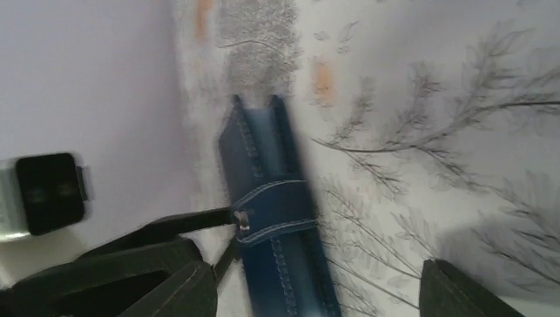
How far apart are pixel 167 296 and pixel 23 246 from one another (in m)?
0.170

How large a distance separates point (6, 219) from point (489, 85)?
22.4cm

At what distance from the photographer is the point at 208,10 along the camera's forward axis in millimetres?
281

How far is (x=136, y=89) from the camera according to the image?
1.461 ft

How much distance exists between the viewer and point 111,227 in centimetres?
44.5

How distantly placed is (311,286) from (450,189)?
0.077m

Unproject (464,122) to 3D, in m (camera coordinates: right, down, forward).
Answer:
(0.041, -0.008, 0.079)

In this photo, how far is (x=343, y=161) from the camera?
12.9 cm

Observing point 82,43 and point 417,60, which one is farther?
point 82,43

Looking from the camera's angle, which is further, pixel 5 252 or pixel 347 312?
pixel 5 252

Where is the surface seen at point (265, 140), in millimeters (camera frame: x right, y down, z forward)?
(-6, -7, 157)

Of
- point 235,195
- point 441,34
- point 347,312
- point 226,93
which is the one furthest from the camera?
point 226,93

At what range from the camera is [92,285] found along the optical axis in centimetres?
17.0

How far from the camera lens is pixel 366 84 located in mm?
112

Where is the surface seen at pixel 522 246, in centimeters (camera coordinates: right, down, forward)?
(4.8, 1.7, 7.0)

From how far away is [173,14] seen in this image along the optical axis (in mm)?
455

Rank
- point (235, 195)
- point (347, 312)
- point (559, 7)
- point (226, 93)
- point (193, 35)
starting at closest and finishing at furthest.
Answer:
point (559, 7) → point (347, 312) → point (235, 195) → point (226, 93) → point (193, 35)

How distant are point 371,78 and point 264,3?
0.306 feet

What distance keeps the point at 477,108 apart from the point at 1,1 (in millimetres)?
477

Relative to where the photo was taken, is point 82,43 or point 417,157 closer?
point 417,157

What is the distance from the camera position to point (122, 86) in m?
0.441

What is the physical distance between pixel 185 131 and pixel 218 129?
183 millimetres

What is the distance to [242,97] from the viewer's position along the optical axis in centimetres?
22.8
